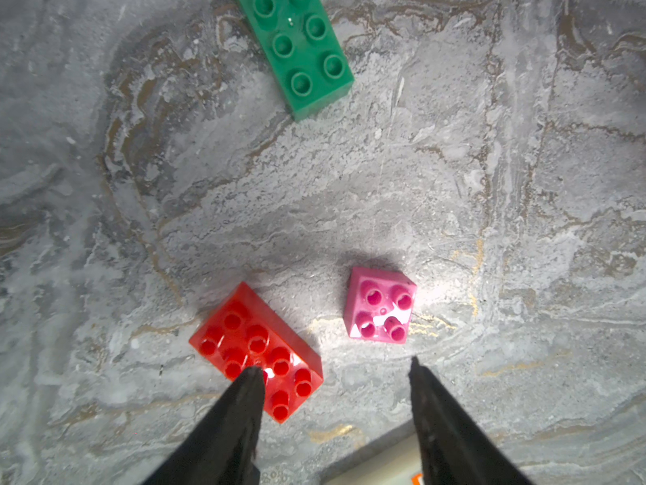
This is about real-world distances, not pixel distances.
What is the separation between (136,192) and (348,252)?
112mm

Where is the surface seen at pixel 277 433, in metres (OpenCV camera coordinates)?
(-0.027, 0.107, 0.170)

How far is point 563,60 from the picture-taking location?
5.63 inches

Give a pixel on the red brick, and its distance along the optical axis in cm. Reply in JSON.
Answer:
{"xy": [250, 340], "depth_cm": 13.4}

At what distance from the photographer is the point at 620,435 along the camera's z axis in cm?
19.2

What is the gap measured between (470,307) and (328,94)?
0.467ft

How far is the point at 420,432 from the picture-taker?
3.74 inches

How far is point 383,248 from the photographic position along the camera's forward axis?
0.155 metres

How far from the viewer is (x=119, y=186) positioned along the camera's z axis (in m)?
0.139

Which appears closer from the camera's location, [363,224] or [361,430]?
[363,224]

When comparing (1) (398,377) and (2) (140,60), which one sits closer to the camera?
(2) (140,60)

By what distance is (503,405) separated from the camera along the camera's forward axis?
18.0 cm

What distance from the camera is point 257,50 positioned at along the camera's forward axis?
0.437 feet

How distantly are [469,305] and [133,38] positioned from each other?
22.3cm

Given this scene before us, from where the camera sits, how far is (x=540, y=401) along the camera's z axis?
18.2cm

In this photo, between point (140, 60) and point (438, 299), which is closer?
point (140, 60)

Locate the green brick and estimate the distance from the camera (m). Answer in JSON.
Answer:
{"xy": [304, 55], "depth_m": 0.118}

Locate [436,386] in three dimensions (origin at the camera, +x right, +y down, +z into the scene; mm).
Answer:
(37, 43, 87)

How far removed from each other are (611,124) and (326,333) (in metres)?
0.209
